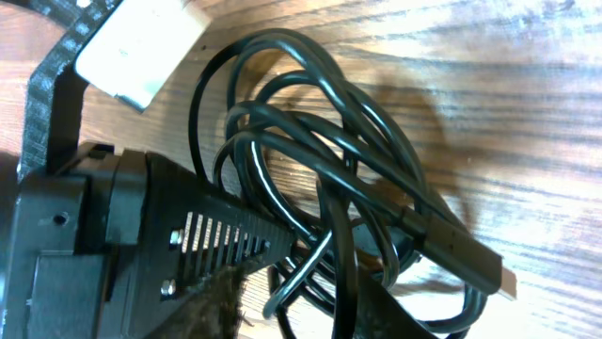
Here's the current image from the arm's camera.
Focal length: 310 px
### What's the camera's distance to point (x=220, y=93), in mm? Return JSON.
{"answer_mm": 171}

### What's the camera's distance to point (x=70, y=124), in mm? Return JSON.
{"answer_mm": 97}

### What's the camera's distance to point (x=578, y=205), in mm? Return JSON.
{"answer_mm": 105}

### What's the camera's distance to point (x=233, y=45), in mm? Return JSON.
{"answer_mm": 143}

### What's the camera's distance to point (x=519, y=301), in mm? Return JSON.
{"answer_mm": 123}

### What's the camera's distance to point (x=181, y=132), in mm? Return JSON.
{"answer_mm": 194}

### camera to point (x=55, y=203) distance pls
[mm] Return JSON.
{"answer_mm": 77}

